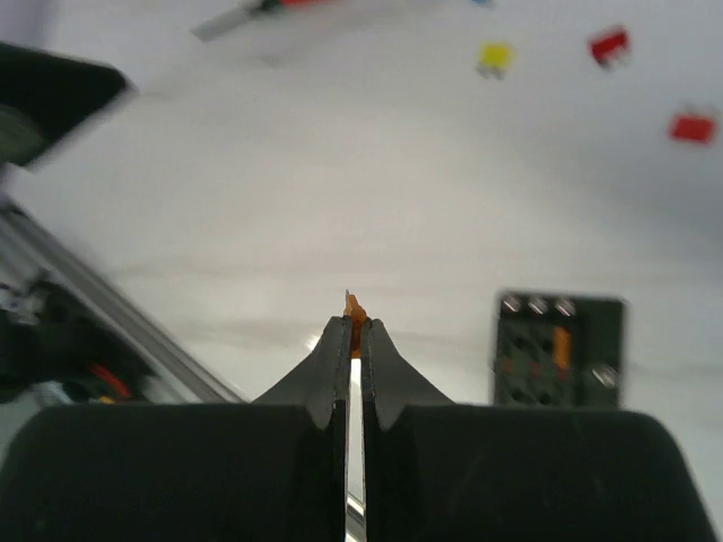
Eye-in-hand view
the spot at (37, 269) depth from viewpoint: 54 centimeters
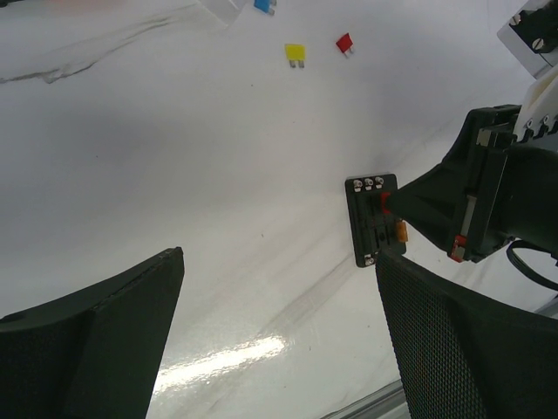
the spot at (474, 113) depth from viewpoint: 21 centimeters
